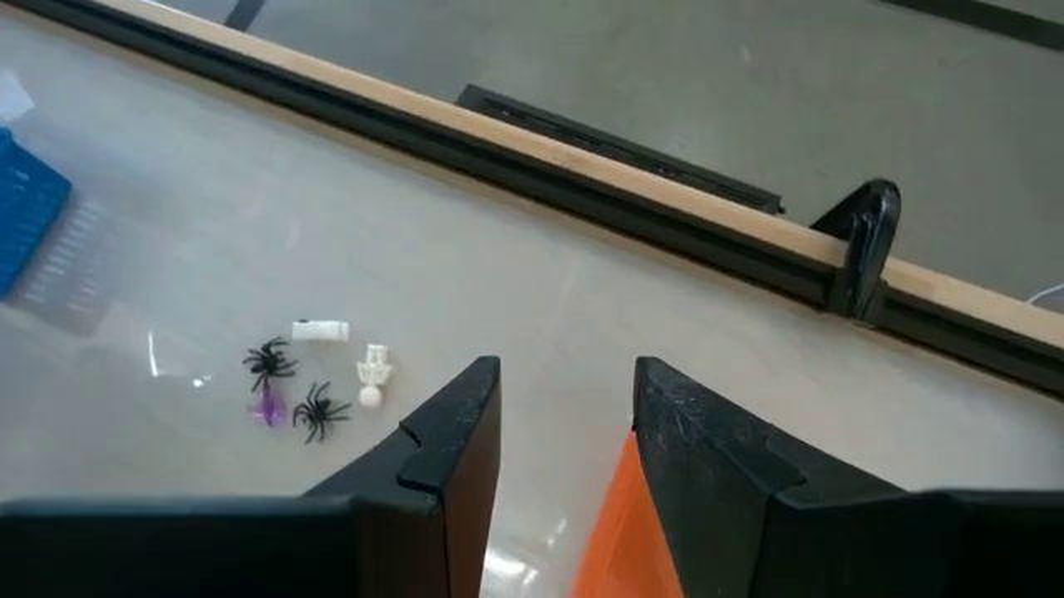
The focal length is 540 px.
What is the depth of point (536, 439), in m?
0.293
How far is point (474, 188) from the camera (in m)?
0.332
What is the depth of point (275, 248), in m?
0.337
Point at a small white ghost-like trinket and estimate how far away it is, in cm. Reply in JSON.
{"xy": [374, 371], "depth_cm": 30.7}
